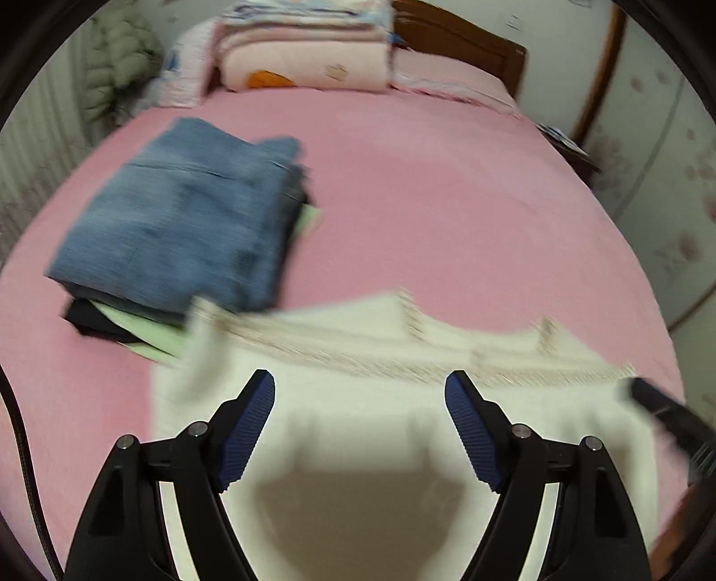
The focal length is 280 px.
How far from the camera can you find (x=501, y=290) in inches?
12.05

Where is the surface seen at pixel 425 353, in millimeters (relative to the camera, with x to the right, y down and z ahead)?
(62, 47, 244)

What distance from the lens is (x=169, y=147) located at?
266 mm

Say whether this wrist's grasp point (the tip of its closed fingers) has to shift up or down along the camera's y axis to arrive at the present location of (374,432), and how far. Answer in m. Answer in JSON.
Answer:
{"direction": "down", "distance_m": 0.068}

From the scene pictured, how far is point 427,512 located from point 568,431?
17.4cm

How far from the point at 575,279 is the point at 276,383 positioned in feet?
1.466

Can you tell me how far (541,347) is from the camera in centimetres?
25.5

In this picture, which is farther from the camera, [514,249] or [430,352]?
[514,249]

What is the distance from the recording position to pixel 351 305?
0.255 m

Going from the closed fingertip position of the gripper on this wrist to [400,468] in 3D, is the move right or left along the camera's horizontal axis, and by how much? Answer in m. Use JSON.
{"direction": "right", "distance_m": 0.034}

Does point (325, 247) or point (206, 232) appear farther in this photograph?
point (325, 247)

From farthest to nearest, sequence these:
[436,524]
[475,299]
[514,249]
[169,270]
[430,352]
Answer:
[514,249]
[475,299]
[430,352]
[169,270]
[436,524]

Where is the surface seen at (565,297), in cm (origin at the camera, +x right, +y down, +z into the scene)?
(30.2, -0.7, 31.4)

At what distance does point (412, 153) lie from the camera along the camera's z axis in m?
0.496

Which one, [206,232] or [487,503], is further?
[206,232]

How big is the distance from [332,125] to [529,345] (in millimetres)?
601

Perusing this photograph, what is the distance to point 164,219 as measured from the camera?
0.736 ft

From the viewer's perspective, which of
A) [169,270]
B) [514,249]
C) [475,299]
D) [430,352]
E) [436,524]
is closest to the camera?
[436,524]

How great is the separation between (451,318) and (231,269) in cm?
21.6

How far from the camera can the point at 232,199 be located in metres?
0.262

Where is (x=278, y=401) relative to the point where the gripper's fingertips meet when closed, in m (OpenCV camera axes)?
(-0.063, 0.044, 0.073)

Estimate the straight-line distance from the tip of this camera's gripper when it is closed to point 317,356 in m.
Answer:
0.104

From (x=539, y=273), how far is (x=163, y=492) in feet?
1.657

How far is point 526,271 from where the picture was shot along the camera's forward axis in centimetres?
33.2

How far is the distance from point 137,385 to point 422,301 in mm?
307

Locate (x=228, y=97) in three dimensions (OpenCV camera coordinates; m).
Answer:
(-0.468, -0.748, 0.709)

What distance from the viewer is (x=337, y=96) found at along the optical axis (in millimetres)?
717
